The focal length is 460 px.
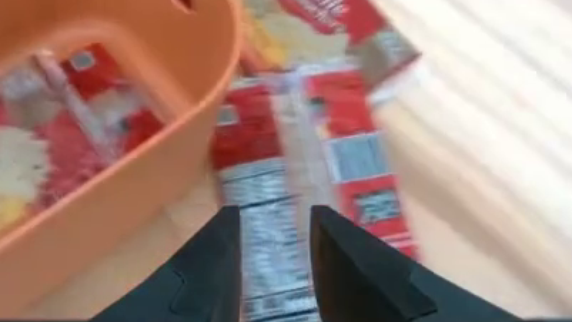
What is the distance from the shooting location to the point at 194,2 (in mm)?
214

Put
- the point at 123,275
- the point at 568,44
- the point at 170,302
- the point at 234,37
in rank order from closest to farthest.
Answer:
the point at 170,302 → the point at 234,37 → the point at 123,275 → the point at 568,44

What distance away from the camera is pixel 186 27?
23.6cm

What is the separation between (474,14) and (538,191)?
0.456ft

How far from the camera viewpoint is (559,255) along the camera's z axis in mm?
290

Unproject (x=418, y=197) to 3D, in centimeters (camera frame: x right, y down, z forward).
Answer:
(8.0, 2.2, 29.3)

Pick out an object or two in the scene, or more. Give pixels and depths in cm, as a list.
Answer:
- bag [274, 193]: 27.2 cm

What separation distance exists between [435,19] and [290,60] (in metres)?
0.12

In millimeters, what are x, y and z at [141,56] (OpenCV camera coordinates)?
(-97, -71, 299)

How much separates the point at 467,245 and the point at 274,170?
12.2 cm

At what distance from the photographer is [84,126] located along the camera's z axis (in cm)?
27.5

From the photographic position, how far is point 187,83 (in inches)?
10.90

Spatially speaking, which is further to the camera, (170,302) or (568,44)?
(568,44)

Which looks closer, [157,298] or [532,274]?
[157,298]

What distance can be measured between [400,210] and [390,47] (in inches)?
4.50

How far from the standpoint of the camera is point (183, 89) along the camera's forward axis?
28.6cm

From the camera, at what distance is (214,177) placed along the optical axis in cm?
27.8

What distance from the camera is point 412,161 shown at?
0.30 meters
